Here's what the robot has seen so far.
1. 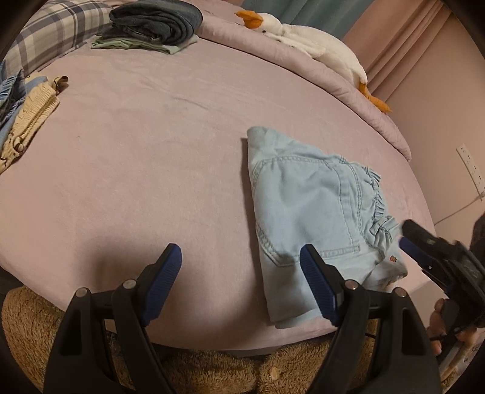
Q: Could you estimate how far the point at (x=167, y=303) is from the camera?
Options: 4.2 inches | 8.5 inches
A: 4.2 inches
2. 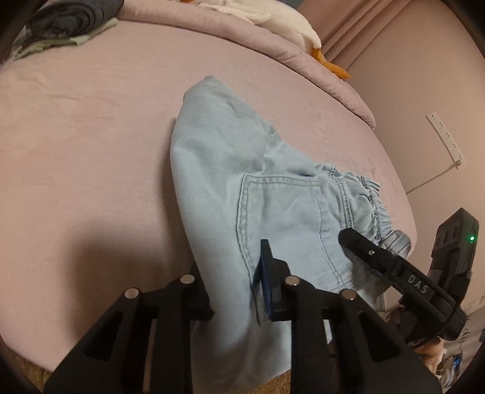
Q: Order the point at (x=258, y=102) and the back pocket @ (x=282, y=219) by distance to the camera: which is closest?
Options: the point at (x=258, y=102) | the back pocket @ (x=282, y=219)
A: the back pocket @ (x=282, y=219)
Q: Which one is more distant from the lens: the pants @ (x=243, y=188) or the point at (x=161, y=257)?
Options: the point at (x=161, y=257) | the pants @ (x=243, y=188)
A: the pants @ (x=243, y=188)
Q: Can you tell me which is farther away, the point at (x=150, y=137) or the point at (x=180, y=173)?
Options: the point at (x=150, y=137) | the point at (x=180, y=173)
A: the point at (x=150, y=137)
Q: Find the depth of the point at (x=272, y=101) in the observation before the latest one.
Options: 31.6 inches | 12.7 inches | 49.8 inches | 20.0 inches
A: 12.7 inches
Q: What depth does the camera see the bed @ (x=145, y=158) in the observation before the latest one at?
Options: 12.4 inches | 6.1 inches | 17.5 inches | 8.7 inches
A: 6.1 inches
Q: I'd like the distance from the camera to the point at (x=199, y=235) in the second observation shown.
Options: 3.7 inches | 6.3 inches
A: 3.7 inches
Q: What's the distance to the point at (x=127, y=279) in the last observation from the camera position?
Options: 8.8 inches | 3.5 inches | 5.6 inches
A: 3.5 inches
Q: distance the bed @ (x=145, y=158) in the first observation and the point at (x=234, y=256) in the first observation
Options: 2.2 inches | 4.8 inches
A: 4.8 inches
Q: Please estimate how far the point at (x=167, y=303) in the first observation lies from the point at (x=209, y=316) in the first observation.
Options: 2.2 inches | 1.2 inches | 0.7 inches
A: 1.2 inches
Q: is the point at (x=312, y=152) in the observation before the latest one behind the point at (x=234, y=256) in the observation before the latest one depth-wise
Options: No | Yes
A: Yes
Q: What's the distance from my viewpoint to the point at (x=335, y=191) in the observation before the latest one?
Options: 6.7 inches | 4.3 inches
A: 6.7 inches
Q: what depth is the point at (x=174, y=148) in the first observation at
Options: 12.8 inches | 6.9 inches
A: 6.9 inches
